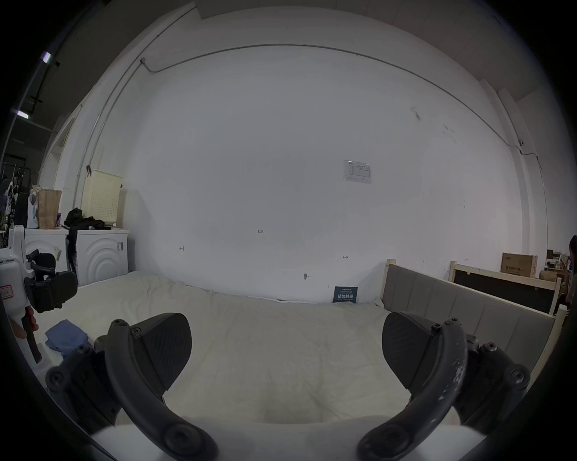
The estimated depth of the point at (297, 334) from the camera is 68.9 cm.
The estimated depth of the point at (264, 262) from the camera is 116.8 cm.
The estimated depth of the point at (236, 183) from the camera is 118.5 cm.
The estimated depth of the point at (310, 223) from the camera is 116.9 cm.
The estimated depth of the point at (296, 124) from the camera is 118.1 cm.
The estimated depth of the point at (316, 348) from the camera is 58.3 cm.
